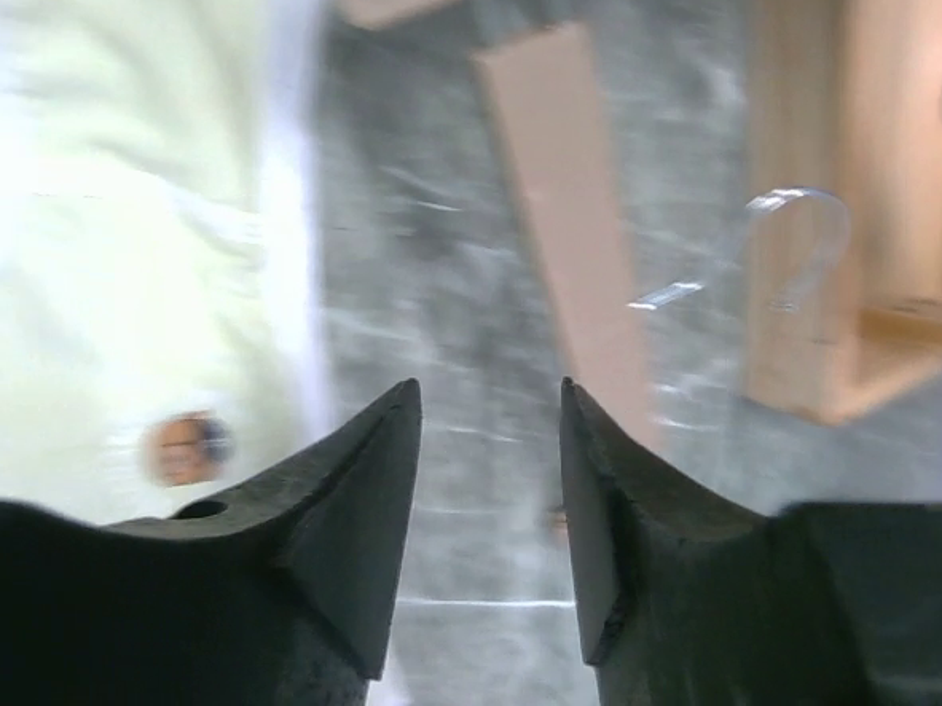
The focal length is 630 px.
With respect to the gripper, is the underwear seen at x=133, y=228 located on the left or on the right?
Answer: left
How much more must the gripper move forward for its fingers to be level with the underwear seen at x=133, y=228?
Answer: about 0.046m
